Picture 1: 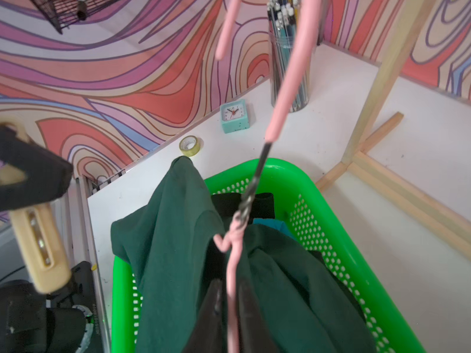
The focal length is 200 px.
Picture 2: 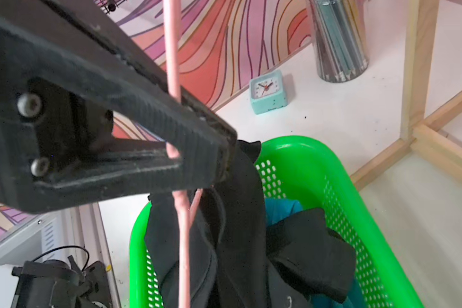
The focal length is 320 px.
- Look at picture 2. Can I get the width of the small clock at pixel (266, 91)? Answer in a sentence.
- My estimate is 2.4 inches.
